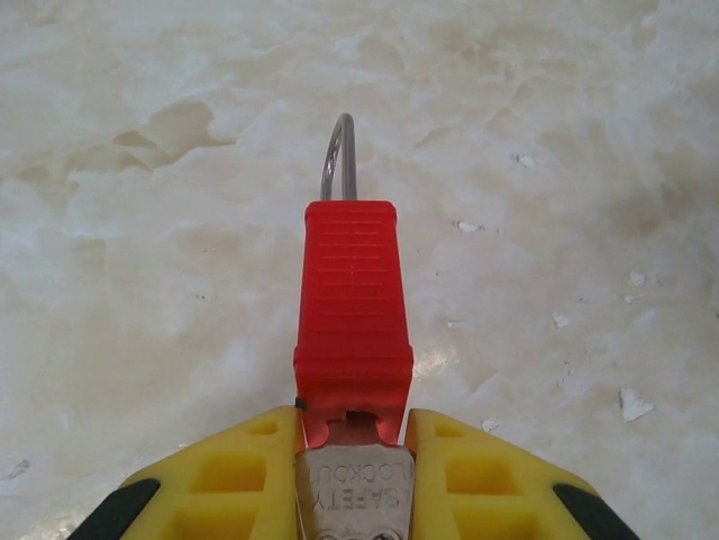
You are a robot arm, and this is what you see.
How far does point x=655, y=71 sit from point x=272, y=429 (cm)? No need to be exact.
29 centimeters
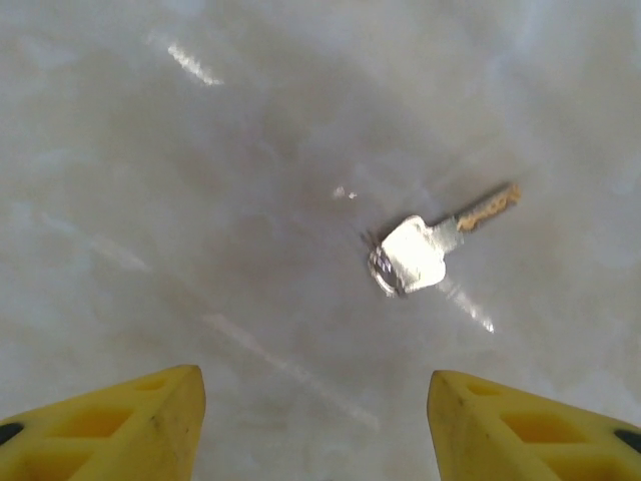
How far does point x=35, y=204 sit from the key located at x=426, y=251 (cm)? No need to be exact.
11 centimeters
